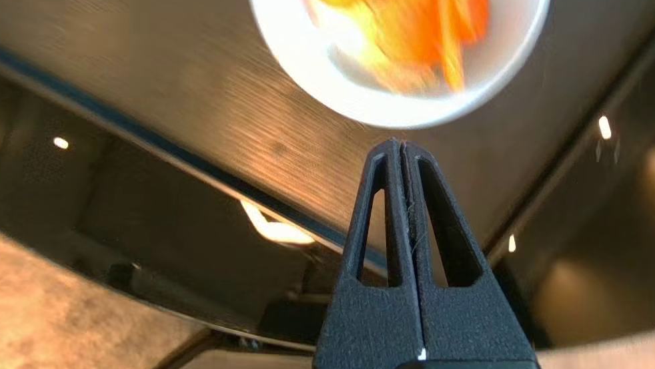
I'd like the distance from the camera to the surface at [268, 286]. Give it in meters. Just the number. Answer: 0.28
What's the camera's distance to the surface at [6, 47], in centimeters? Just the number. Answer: 25
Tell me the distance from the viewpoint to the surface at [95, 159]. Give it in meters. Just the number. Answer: 0.27
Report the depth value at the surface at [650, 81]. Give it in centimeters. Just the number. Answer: 21
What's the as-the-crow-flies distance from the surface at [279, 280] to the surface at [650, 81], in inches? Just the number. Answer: 10
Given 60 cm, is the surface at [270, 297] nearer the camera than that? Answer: yes
